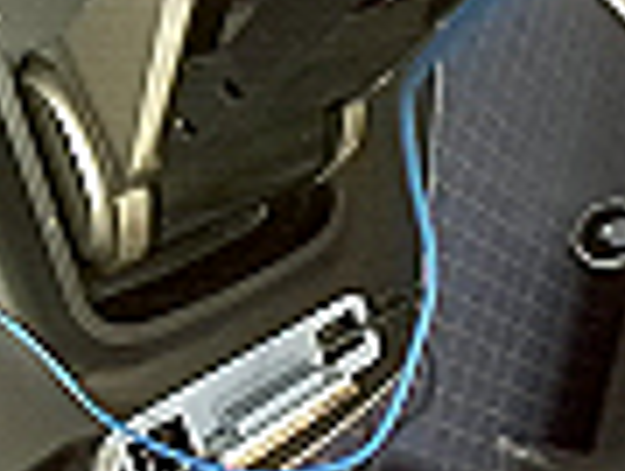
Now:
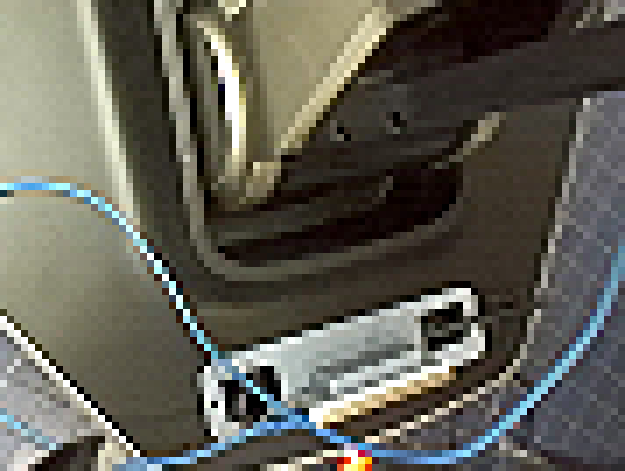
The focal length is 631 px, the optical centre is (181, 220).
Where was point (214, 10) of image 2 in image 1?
[51, 70]
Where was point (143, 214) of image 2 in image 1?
[15, 297]
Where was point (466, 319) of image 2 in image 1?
[360, 325]
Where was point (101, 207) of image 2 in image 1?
out of view
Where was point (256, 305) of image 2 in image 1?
[151, 361]
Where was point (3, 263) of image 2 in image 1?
out of view
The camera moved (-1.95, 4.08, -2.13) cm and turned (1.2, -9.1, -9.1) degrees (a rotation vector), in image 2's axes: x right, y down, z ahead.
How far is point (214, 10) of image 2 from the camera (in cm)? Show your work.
Match in image 1: (51, 70)
Lens distortion: small
With the camera's turn undone = (51, 70) rotated by (-1.2, 9.1, 9.1) degrees = (177, 76)
Disparity in y = 76 − 10 = 66 px
Pixels from centre = 76 − 220 = -144 px
Depth = (focal length × move down − pixels from centre × move ahead) ÷ disparity = (631 × 4.08 − (-144) × (-2.13)) ÷ 66 = (2574.48 − 306.72) ÷ 66 = 2267.76 ÷ 66 = 34.4 cm
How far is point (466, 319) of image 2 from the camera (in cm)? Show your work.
Match in image 1: (360, 325)
Lens distortion: small
With the camera's turn undone = (360, 325) rotated by (-1.2, 9.1, 9.1) degrees = (453, 382)
Disparity in y = 382 − 319 = 63 px
Pixels from centre = 382 − 220 = 162 px
Depth = (focal length × move down − pixels from centre × move ahead) ÷ disparity = (631 × 4.08 − 162 × (-2.13)) ÷ 63 = (2574.48 − (-345.06)) ÷ 63 = 2919.54 ÷ 63 = 46.3 cm
